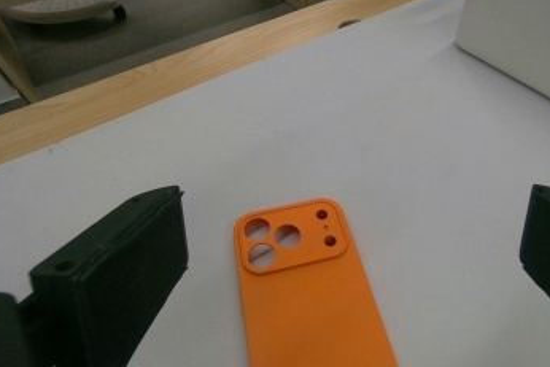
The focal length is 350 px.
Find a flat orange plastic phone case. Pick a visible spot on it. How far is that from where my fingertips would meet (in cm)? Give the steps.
Where the fingertips would meet: at (348, 196), depth ≈ 11.2 cm
Flat orange plastic phone case: at (313, 296), depth ≈ 19.9 cm
Ahead = object depth - fingertip depth = 19.9 - 11.2 = 8.7 cm
Right of the fingertips ≈ -1.1 cm
Down from the fingertips ≈ 6.3 cm
Total distance = sqrt(ahead^2 + right^2 + down^2) = sqrt(8.7^2 + (-1.1)^2 + 6.3^2) = 10.8 cm
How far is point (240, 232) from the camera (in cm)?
22.1
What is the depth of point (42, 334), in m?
0.054
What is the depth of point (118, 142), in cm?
28.2
